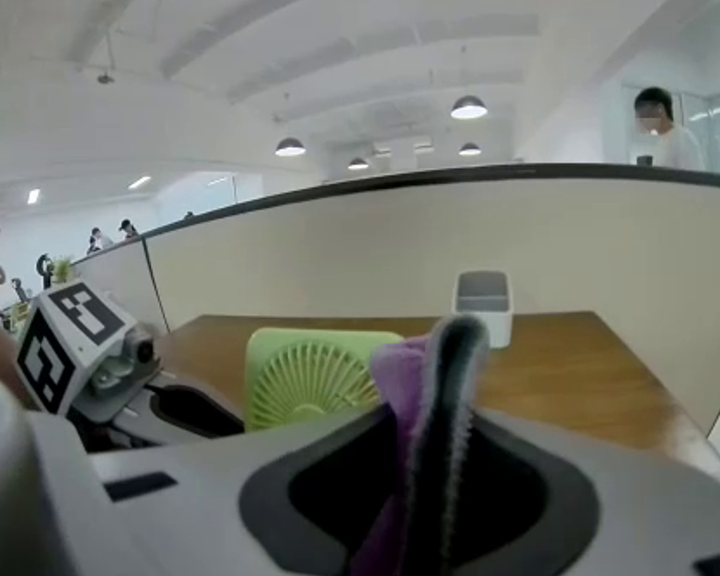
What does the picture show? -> It shows a close-up view of a gripper holding a cloth over a wooden desk with a green fan and a small container in an office.
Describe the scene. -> A gripper holds a purple and grey cloth above a wooden desk in a bright office. A green fan and a small grey and white container sit on the desk, in front of a low partition. A few people are visible beyond the partition, and dome lamps hang from the white ceiling.
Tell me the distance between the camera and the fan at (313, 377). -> 0.172 m
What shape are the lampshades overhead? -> The lampshades are dome-shaped.
